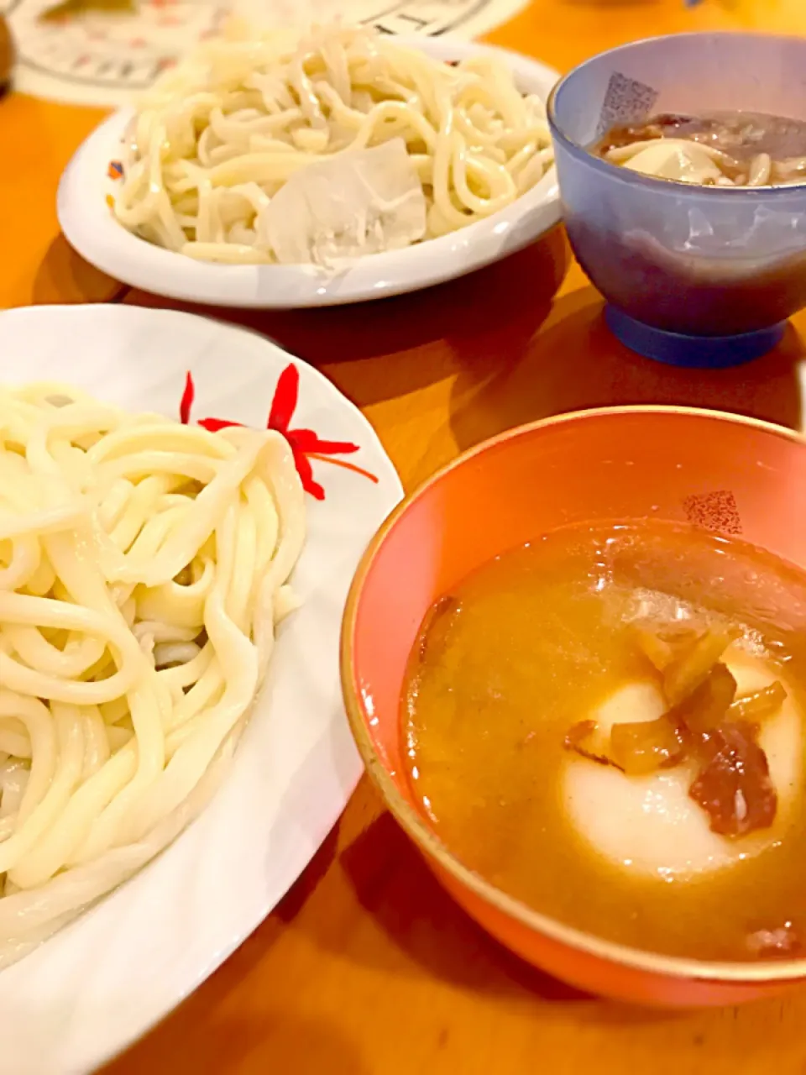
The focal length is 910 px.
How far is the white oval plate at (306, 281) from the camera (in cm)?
36.0
